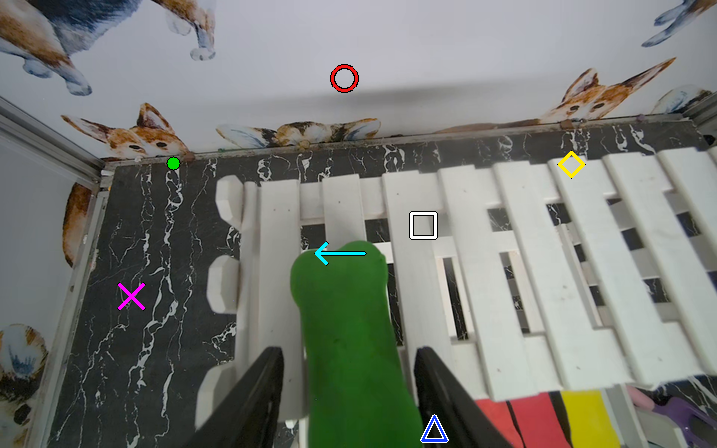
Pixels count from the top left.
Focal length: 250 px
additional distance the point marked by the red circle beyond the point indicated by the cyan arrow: 264 mm
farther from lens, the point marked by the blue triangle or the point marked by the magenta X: The point marked by the magenta X
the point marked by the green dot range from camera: 460 mm
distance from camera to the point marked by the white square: 121 mm
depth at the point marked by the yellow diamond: 133 mm
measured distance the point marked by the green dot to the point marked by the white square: 503 mm
